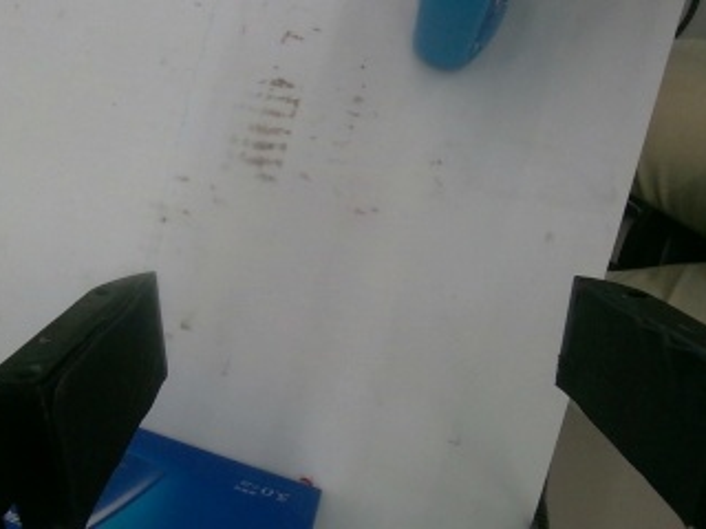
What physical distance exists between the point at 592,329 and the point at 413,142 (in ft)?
0.828

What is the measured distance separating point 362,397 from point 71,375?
27.0cm

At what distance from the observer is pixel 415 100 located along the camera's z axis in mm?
324

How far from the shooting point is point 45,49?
0.338 meters

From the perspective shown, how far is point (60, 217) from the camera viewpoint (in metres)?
0.333

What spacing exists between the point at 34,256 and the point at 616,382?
1.228 feet

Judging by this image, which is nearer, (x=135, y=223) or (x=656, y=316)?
(x=656, y=316)

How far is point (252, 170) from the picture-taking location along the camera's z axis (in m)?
0.327

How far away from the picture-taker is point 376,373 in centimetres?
31.8

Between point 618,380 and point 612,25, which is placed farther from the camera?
point 612,25

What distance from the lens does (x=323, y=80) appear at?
32.7 cm

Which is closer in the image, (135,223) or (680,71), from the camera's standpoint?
(135,223)

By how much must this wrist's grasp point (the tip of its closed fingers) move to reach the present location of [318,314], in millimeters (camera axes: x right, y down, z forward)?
(-24, 26, 208)

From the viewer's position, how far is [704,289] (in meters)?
0.438

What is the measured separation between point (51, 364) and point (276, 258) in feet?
0.868

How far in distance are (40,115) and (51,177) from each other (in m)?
0.048

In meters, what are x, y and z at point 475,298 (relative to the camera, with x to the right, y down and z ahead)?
(0.078, 0.022, 0.318)

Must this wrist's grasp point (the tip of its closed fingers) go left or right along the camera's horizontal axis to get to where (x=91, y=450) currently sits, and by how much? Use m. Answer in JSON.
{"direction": "left", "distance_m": 0.039}

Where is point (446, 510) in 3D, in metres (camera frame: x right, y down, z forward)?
(0.060, 0.158, 0.312)

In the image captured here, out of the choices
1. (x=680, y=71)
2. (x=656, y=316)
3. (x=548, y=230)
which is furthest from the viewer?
(x=680, y=71)

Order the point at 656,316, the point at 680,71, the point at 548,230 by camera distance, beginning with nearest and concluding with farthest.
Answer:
the point at 656,316
the point at 548,230
the point at 680,71

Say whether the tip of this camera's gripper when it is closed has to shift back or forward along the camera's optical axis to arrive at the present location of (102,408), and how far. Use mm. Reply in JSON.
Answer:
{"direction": "back", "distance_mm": 44}

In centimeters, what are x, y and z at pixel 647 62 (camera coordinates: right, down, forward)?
(18.6, -12.8, 31.9)

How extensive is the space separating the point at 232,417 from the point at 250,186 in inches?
6.28

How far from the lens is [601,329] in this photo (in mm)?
86

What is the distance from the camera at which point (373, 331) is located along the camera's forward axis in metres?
0.320

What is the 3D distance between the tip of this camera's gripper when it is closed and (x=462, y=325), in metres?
0.217
